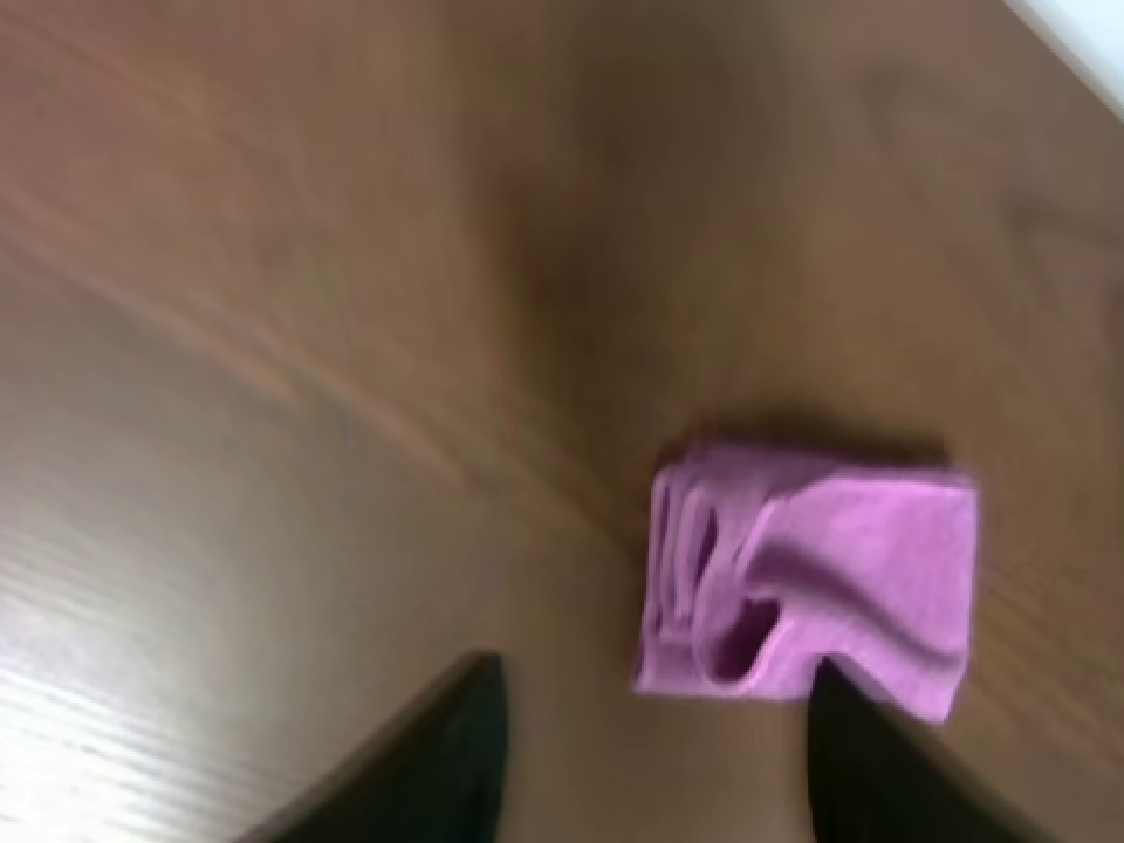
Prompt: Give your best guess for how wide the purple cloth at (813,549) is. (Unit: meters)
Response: approximately 0.098 m

